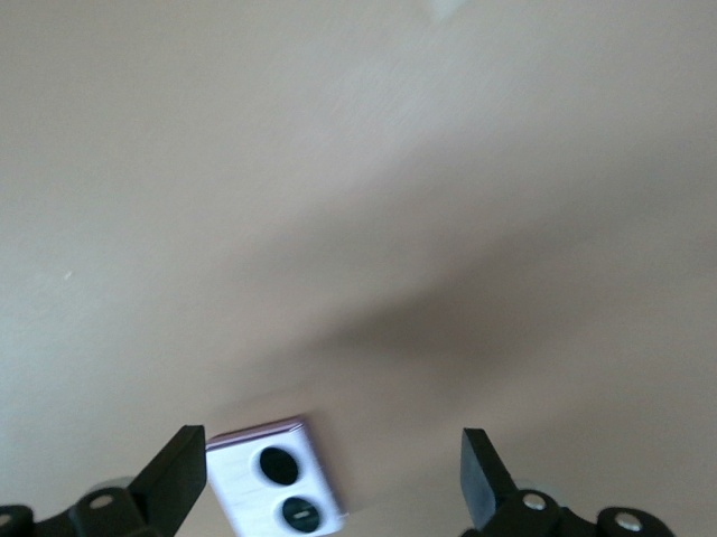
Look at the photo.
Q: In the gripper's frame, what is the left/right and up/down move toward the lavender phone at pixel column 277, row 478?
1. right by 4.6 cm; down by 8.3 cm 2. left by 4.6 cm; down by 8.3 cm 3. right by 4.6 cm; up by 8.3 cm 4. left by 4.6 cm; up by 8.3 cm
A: 2
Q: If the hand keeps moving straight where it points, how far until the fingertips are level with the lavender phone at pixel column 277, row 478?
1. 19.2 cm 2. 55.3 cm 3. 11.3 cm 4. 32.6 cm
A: 3
